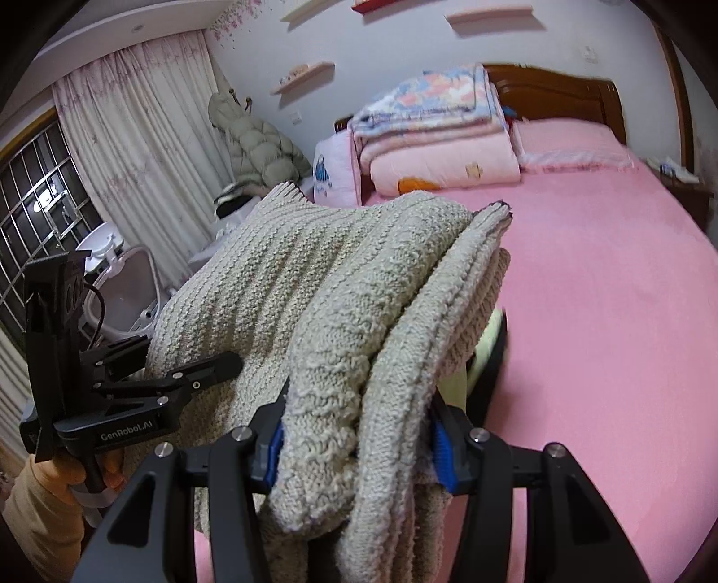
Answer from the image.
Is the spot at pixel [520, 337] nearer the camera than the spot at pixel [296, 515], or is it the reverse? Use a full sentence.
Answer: The spot at pixel [520, 337] and the spot at pixel [296, 515] differ in depth, and the closer of them is the spot at pixel [296, 515].
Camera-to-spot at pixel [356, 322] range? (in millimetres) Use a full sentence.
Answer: The camera is separated from the spot at pixel [356, 322] by 99 mm.
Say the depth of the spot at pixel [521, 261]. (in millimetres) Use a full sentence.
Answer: The depth at the spot at pixel [521, 261] is 553 mm.
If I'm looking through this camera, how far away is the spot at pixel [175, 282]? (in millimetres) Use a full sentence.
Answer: From the look of it, the spot at pixel [175, 282] is 1430 mm from the camera.
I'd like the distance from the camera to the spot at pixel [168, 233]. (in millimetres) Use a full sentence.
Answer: The range from the camera to the spot at pixel [168, 233] is 1358 mm.
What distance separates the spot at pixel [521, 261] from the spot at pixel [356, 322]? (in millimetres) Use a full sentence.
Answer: The Euclidean distance from the spot at pixel [521, 261] to the spot at pixel [356, 322] measures 601 mm.
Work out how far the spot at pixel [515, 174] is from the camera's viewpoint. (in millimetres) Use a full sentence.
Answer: Along the camera's viewing axis, the spot at pixel [515, 174] is 812 mm out.
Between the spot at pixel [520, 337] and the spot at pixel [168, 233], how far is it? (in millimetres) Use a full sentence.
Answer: The real-world distance between the spot at pixel [168, 233] and the spot at pixel [520, 337] is approximately 1827 mm.
